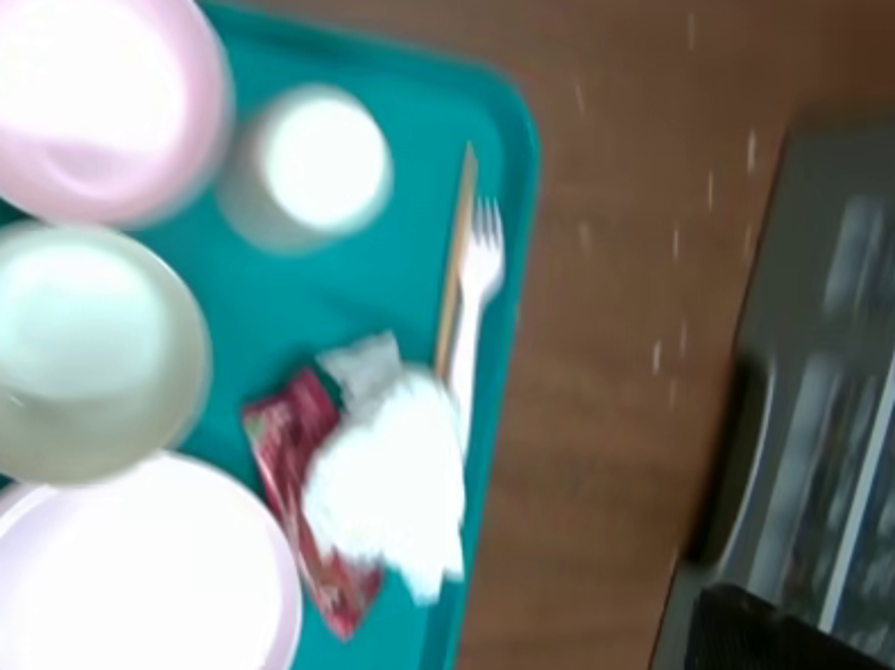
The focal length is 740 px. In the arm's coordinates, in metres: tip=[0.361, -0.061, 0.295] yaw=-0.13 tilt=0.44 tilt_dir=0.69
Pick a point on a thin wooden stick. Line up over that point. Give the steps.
Thin wooden stick: pixel (470, 166)
Where the gripper would land: (161, 340)
Gap right in the picture ≈ 0.172 m
Gap up in the picture ≈ 0.093 m
Picture right, in the arm's axes = (cos(yaw), sin(yaw)) = (cos(-0.13), sin(-0.13)) = (0.992, -0.130)
Picture up, in the arm's axes = (-sin(yaw), cos(yaw)) = (0.130, 0.992)
Move = gap right * picture right + gap up * picture up = 0.172 * (0.992, -0.130) + 0.093 * (0.130, 0.992) = (0.183, 0.070) m
Target = tip + move = (0.361, -0.061) + (0.183, 0.070) = (0.544, 0.009) m
Distance to move = sqrt(0.183^2 + 0.070^2) = 0.196 m
Already lined up (within 0.02 m)? 0.196 >= 0.02, so no
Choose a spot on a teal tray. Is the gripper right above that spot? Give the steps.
Teal tray: pixel (288, 306)
Where the gripper would land: (161, 340)
Gap right in the picture ≈ 0.069 m
Gap up in the picture ≈ 0.015 m
Picture right, in the arm's axes = (cos(yaw), sin(yaw)) = (cos(-0.13), sin(-0.13)) = (0.992, -0.130)
Picture up, in the arm's axes = (-sin(yaw), cos(yaw)) = (0.130, 0.992)
Move = gap right * picture right + gap up * picture up = 0.069 * (0.992, -0.130) + 0.015 * (0.130, 0.992) = (0.070, 0.006) m
Target = tip + move = (0.361, -0.061) + (0.070, 0.006) = (0.431, -0.055) m
Distance to move = sqrt(0.070^2 + 0.006^2) = 0.070 m
Lined up (within 0.02 m)? 0.070 >= 0.02, so no
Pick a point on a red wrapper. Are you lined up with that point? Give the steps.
Red wrapper: pixel (288, 424)
Where the gripper would land: (161, 340)
Gap right in the picture ≈ 0.065 m
Gap up in the picture ≈ -0.046 m
Picture right, in the arm's axes = (cos(yaw), sin(yaw)) = (cos(-0.13), sin(-0.13)) = (0.992, -0.130)
Picture up, in the arm's axes = (-sin(yaw), cos(yaw)) = (0.130, 0.992)
Move = gap right * picture right + gap up * picture up = 0.065 * (0.992, -0.130) + (-0.046) * (0.130, 0.992) = (0.058, -0.054) m
Target = tip + move = (0.361, -0.061) + (0.058, -0.054) = (0.419, -0.115) m
Distance to move = sqrt(0.058^2 + (-0.054)^2) = 0.079 m
Lined up (within 0.02 m)? 0.079 >= 0.02, so no
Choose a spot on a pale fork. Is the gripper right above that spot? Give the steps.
Pale fork: pixel (481, 270)
Where the gripper would land: (161, 340)
Gap right in the picture ≈ 0.178 m
Gap up in the picture ≈ 0.035 m
Picture right, in the arm's axes = (cos(yaw), sin(yaw)) = (cos(-0.13), sin(-0.13)) = (0.992, -0.130)
Picture up, in the arm's axes = (-sin(yaw), cos(yaw)) = (0.130, 0.992)
Move = gap right * picture right + gap up * picture up = 0.178 * (0.992, -0.130) + 0.035 * (0.130, 0.992) = (0.181, 0.012) m
Target = tip + move = (0.361, -0.061) + (0.181, 0.012) = (0.542, -0.049) m
Distance to move = sqrt(0.181^2 + 0.012^2) = 0.181 m
Lined up (within 0.02 m)? 0.181 >= 0.02, so no
